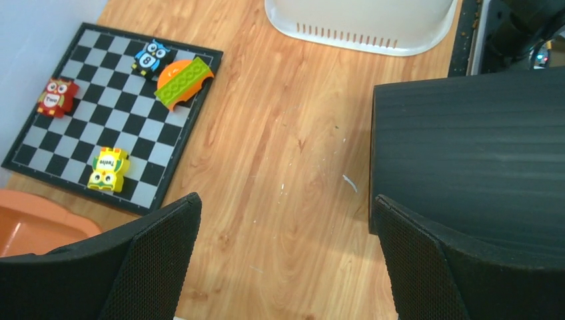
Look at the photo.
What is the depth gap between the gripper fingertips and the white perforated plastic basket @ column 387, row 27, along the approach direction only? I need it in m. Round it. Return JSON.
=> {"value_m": 0.40}
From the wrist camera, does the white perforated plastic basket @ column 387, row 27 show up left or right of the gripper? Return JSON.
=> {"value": "right"}
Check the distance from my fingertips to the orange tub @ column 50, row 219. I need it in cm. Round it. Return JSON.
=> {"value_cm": 39}
